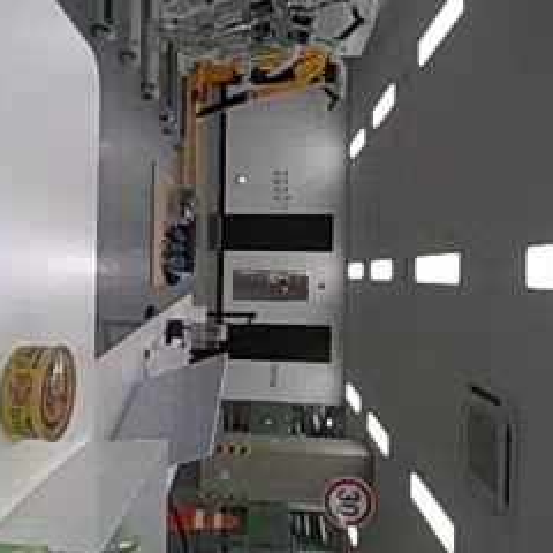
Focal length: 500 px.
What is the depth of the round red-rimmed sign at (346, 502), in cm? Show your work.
Physical size ~ 44.9 cm
Opposite edges: (323, 502), (374, 502)
Size in the image = 374 - 323 = 51 px
Distance from the camera = focal length * physical size / size in the image = 500 * 44.9 / 51 = 440.2 cm
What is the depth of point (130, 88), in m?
3.77
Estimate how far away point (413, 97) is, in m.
6.25
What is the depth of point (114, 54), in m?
3.40
